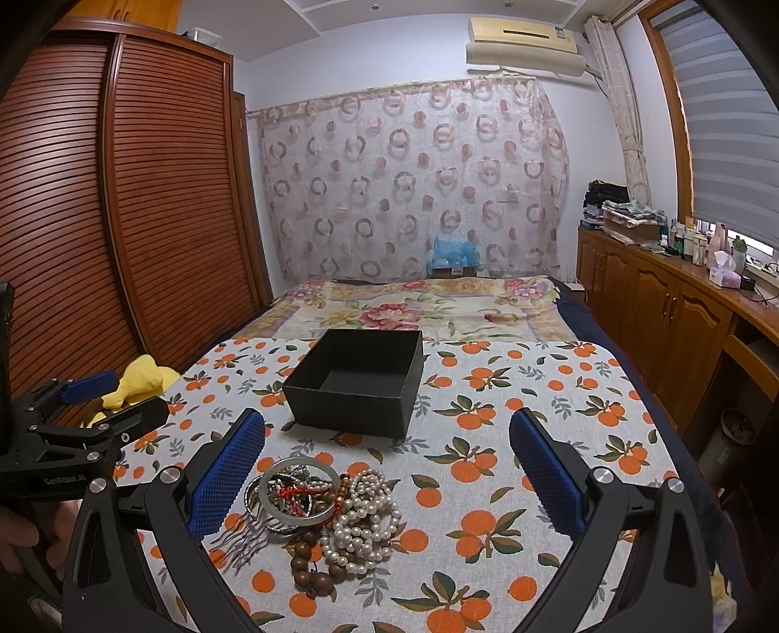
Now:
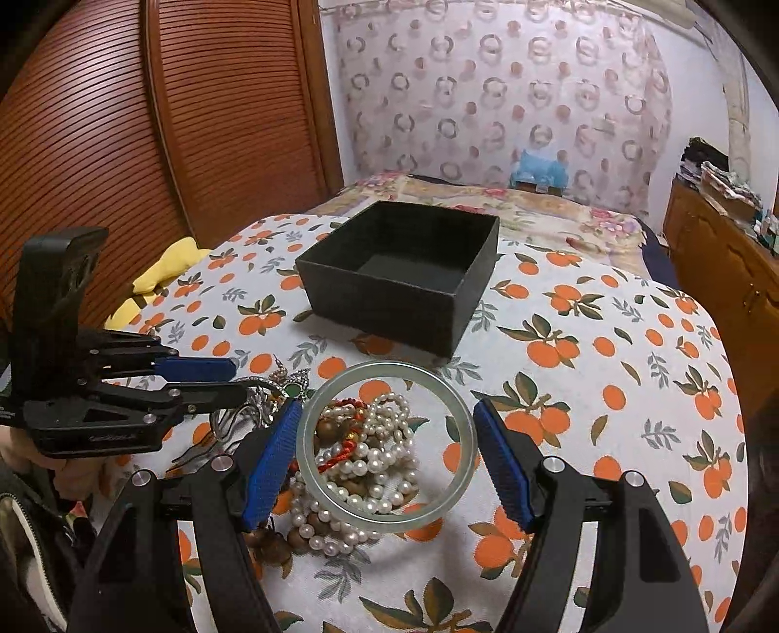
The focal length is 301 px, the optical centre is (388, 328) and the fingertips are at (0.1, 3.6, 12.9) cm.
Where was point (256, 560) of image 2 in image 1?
[309, 595]
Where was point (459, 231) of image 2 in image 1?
[393, 346]
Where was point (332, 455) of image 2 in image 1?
[331, 511]
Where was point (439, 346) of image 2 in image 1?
[395, 432]
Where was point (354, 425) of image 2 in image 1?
[341, 491]
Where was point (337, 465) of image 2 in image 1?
[347, 515]
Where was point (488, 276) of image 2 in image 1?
[420, 375]
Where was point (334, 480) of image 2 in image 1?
[347, 525]
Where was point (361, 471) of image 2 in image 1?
[363, 515]
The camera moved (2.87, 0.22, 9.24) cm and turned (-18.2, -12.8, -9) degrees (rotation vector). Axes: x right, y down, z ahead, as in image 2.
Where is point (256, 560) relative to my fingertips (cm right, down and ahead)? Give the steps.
In image 1: (309, 595)
Lens distortion: too large to triangulate
Estimated depth ≈ 11.3 cm
Right of the camera ≈ -7.0 cm
Down from the camera ≈ 12.4 cm
From the fingertips = (right, down, depth) - fingertips = (-7.0, 12.4, 11.3) - (0.1, 3.6, 12.9) = (-7.1, 8.8, -1.6) cm
If I closed now, would that point be between the fingertips? no
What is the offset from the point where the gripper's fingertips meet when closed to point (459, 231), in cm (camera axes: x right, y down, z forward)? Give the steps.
In image 1: (393, 346)
Lens distortion: too large to triangulate
Estimated depth ≈ 26.5 cm
Right of the camera ≈ 6.7 cm
Down from the camera ≈ -9.1 cm
From the fingertips = (right, down, depth) - fingertips = (6.7, -9.1, 26.5) - (0.1, 3.6, 12.9) = (6.6, -12.7, 13.6) cm
If I closed now, would that point be between the fingertips? no
